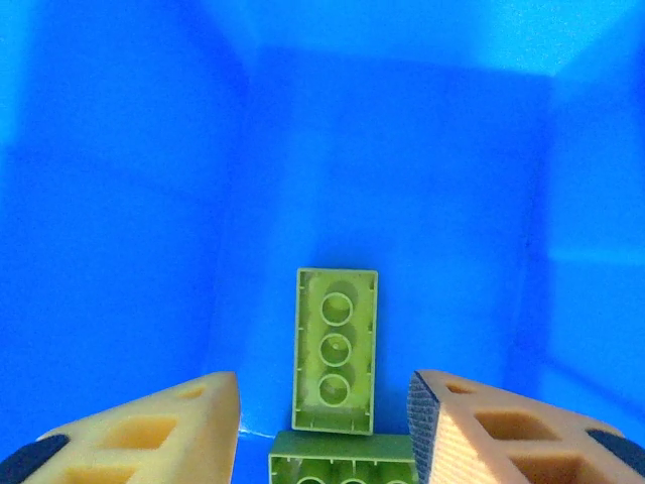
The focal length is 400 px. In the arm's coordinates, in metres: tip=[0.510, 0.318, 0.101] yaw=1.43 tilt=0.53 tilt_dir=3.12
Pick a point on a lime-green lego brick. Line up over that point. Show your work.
Lime-green lego brick: at (337, 299)
Spot straight below the gripper: (334, 342)
Offset right in the picture ≈ 0.001 m
Offset up in the picture ≈ 0.017 m
Picture right, in the arm's axes = (cos(yaw), sin(yaw)) = (cos(1.43), sin(1.43)) = (0.140, 0.990)
Picture up, in the arm's axes = (-sin(yaw), cos(yaw)) = (-0.990, 0.140)
Move = offset right · picture right + offset up · picture up = 0.001 · (0.140, 0.990) + 0.017 · (-0.990, 0.140) = (-0.017, 0.003) m
Goal = tip + move = (0.510, 0.318) + (-0.017, 0.003) = (0.493, 0.321) m
Length of the move = √((-0.017)² + 0.003²) = 0.017 m
Lined up before the move (within 0.02 m)? 0.017 < 0.02, so yes
